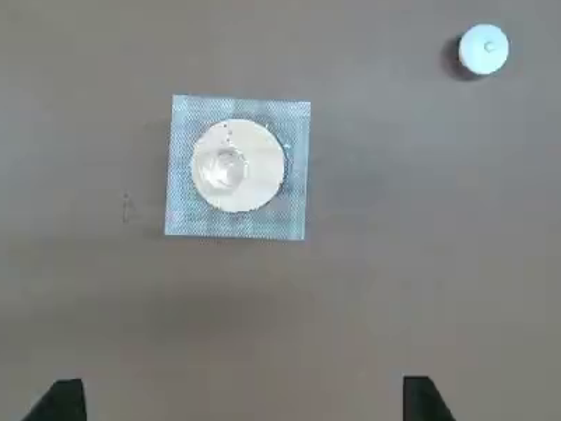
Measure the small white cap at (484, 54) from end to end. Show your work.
Physical span ≈ 5.2 cm
Edge pixels: (484, 24), (484, 74)
Span in pixels = 74 - 24 = 50 px
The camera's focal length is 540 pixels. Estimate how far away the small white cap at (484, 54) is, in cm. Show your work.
Depth = focal length · physical span / span in pixels = 540 · 5.2 / 50 = 56.2 cm
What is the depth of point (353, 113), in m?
0.60
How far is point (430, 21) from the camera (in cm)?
59.1
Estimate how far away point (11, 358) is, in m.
0.63
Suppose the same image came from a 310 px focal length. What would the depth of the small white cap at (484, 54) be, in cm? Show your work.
Depth = focal length · physical span / span in pixels = 310 · 5.2 / 50 = 32.2 cm
